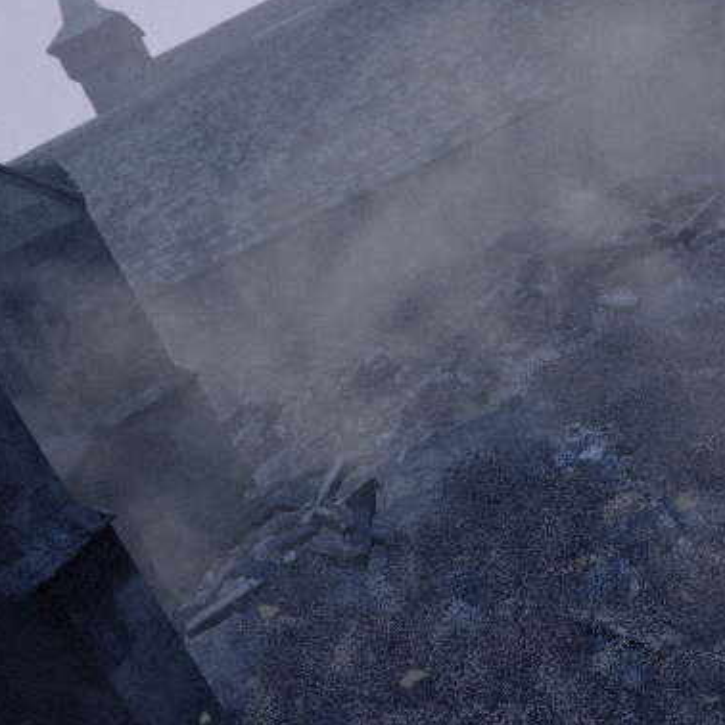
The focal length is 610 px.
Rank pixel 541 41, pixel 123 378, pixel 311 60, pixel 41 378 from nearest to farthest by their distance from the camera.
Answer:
pixel 41 378 → pixel 123 378 → pixel 541 41 → pixel 311 60

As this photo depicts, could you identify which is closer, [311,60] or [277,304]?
[277,304]

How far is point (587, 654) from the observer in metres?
4.48

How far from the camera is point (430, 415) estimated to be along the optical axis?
29.1ft

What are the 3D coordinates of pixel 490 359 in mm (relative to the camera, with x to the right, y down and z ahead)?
(1972, -105, 9580)

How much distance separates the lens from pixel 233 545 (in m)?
8.11

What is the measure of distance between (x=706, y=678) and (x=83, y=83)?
35.6m

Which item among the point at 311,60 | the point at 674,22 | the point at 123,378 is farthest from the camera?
the point at 311,60

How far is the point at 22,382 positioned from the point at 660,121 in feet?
55.0

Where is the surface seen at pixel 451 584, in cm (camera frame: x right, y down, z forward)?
(80, 194, 584)

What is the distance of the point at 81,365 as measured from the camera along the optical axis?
7296 millimetres

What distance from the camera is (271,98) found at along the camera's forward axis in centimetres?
1892

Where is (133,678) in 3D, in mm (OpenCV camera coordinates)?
(-1635, 2201, 4709)

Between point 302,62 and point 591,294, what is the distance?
14053 mm

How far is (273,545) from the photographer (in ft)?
25.4

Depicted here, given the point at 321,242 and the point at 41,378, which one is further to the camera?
the point at 321,242

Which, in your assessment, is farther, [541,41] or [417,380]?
[541,41]

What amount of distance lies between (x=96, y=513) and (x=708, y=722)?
407 cm

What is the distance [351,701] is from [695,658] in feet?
8.45

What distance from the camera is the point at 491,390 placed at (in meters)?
9.03

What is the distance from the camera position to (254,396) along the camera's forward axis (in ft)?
42.1

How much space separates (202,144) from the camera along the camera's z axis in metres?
18.9

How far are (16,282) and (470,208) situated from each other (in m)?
12.5
